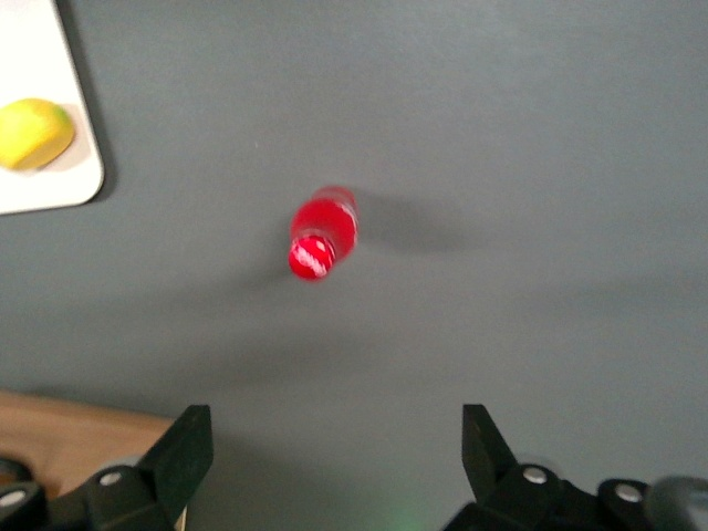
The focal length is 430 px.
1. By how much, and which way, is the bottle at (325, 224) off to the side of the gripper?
Left: 0.013 m
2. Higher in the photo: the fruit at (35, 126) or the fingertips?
The fruit at (35, 126)
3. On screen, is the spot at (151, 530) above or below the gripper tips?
Below
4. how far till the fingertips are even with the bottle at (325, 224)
0.133 m
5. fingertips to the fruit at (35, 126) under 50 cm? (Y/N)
Y
